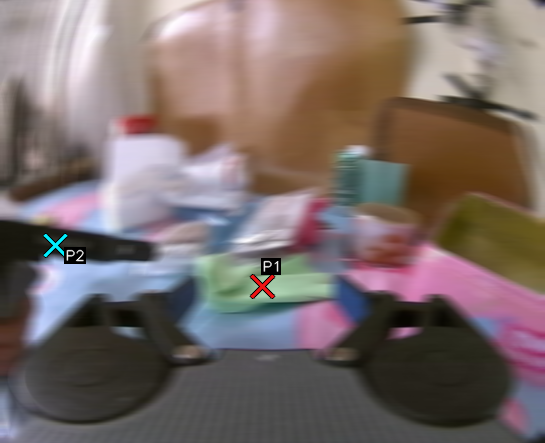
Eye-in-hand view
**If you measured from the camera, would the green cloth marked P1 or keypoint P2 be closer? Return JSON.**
{"value": "keypoint P2"}

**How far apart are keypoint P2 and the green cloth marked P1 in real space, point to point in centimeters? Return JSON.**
{"value_cm": 16}

